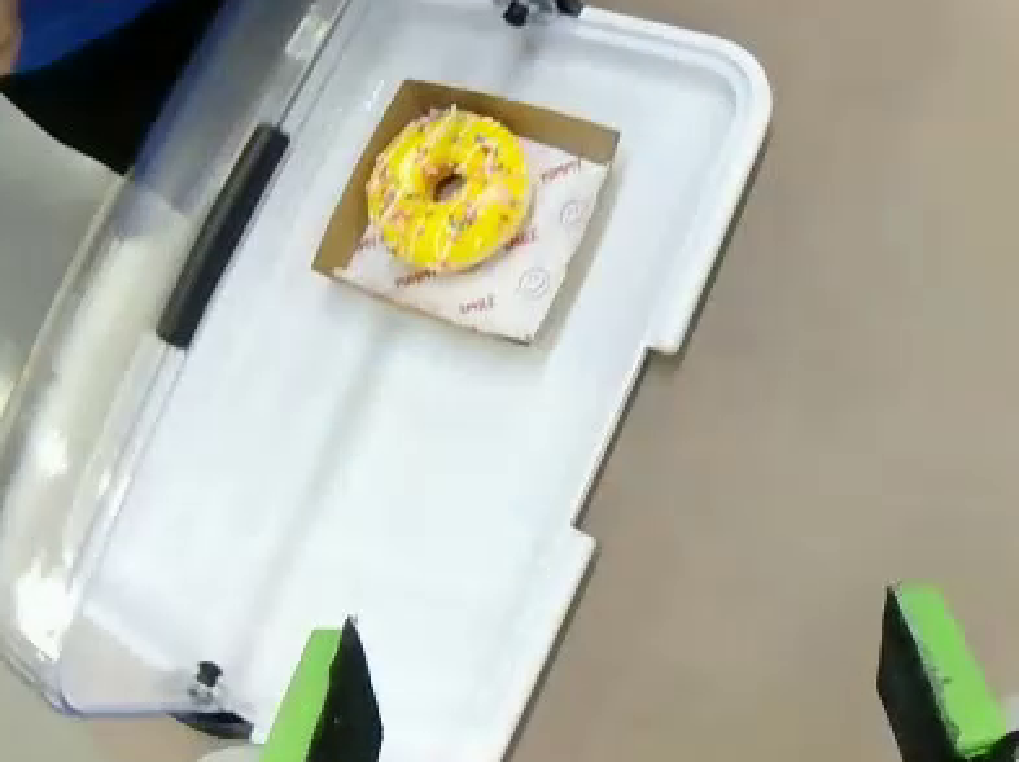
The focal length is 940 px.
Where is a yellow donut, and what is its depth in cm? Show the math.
Pixel: (449, 180)
Opposite edges: (391, 251), (510, 132)
Span in pixels = sqrt((510 - 391)^2 + (251 - 132)^2) = 168 px
True span: about 9.3 cm
Distance = focal length * true span / span in pixels = 940 * 9.3 / 168 = 52.0 cm
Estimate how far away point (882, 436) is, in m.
0.456
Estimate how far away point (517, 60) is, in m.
0.555
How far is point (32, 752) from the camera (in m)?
1.479
